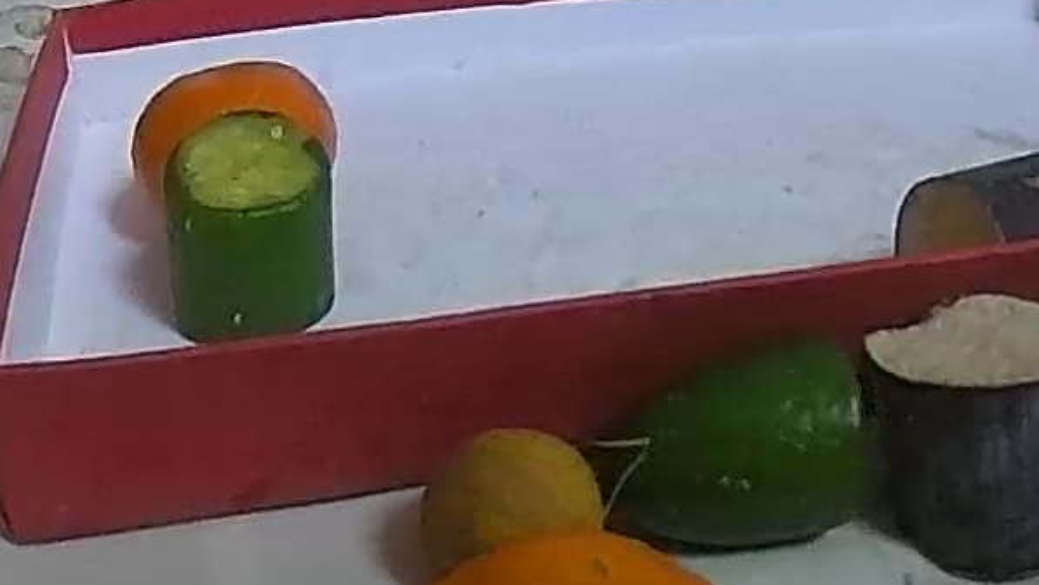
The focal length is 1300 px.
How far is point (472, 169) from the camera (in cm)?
30.8
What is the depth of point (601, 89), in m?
0.350
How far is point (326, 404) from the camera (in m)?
0.195
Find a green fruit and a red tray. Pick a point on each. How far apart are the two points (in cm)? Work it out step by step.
Green fruit: pixel (752, 448), depth ≈ 18.8 cm
Red tray: pixel (714, 119), depth ≈ 33.4 cm
Gap across the image ≈ 7.7 cm
Depth gap = 33.4 − 18.8 = 14.6 cm
Distance = √(gap across the image² + depth gap²) = √(7.7² + 14.6²) = 16.5 cm
